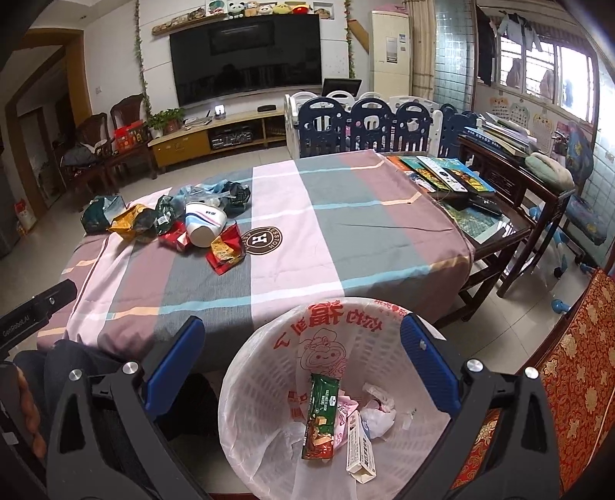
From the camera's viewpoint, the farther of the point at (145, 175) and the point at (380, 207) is the point at (145, 175).
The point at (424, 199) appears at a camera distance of 1.6 feet.
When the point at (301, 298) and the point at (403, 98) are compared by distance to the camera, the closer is the point at (301, 298).
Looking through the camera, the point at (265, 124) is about 7.2 feet away.
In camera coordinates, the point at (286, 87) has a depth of 7.3 feet.
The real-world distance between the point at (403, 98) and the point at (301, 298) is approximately 9.0 feet.
